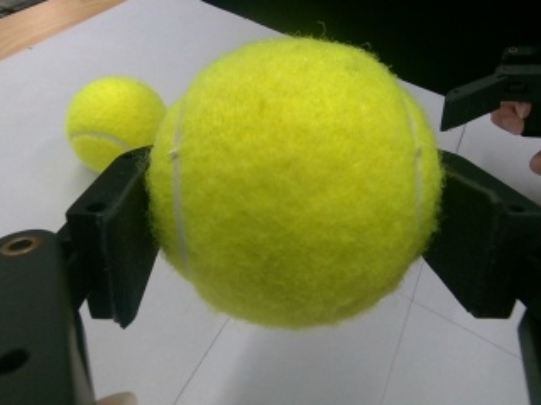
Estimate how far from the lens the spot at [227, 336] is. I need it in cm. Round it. 20
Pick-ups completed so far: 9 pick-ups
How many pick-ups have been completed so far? 9 pick-ups
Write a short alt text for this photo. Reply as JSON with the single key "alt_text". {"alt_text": "A black gripper holding a tennis ball above a white surface, with another tennis ball behind it"}
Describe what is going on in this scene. A black gripper holds a fuzzy yellow-green tennis ball close to the camera. A second tennis ball rests on the white surface behind it, and part of another black device with some fingertips shows at the right edge.
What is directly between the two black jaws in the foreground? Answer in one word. Ball
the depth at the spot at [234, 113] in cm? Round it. 7
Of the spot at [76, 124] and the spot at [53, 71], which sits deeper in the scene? spot at [53, 71]
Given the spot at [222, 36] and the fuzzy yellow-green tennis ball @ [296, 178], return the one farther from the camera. spot at [222, 36]
